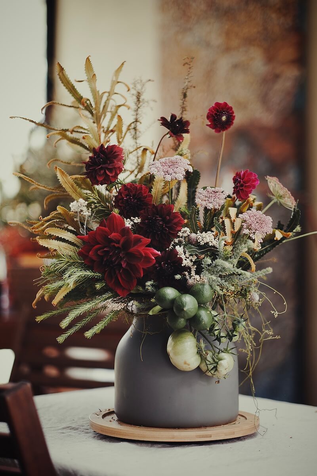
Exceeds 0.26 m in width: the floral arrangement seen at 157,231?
yep
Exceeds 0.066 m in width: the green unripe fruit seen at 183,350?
nope
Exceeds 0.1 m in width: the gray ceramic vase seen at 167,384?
yep
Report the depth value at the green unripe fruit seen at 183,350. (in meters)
1.11
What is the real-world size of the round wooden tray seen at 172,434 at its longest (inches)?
10
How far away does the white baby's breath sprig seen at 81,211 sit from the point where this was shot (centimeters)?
129
